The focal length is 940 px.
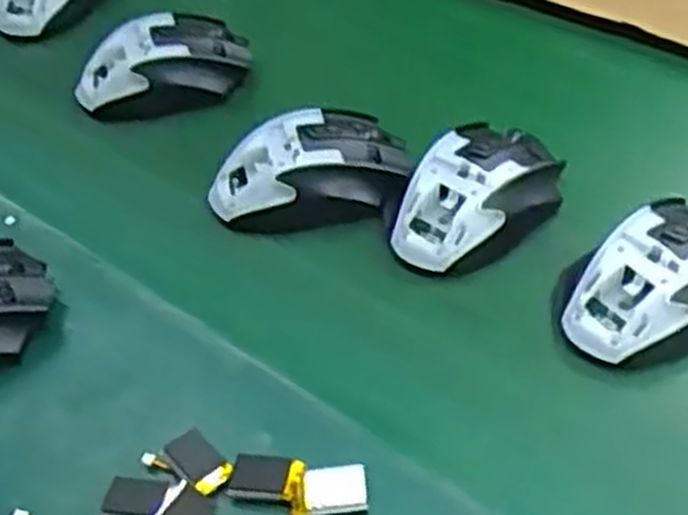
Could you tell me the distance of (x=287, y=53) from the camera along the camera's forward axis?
3.010ft

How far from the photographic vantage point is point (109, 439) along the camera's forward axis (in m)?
0.438

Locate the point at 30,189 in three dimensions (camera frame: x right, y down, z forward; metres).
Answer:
(-0.193, -0.042, 0.591)

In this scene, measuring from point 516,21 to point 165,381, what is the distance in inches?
14.84

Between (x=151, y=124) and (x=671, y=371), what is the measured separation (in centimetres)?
37.8

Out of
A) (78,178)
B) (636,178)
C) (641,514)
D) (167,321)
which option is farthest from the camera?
(78,178)

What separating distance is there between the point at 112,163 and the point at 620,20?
36.1 cm

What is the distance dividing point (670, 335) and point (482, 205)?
12.0 cm

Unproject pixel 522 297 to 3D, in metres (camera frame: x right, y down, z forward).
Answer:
(0.094, 0.021, 0.489)

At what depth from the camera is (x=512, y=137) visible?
540mm

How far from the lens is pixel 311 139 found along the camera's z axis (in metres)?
0.545

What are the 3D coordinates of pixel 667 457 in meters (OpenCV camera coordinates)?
(0.144, 0.089, 0.409)

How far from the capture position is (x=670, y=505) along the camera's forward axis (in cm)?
39.5

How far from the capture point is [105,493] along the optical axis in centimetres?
42.0

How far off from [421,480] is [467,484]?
20 millimetres

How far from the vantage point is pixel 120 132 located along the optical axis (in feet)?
2.120

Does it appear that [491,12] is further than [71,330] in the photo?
Yes

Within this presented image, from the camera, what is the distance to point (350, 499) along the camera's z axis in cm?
40.2

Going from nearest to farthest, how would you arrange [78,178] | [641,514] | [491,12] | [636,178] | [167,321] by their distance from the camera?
[641,514], [167,321], [636,178], [78,178], [491,12]

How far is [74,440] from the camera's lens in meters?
0.442

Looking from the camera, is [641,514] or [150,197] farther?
[150,197]

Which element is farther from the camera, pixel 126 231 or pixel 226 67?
pixel 226 67

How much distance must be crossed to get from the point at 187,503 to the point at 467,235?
0.202 m
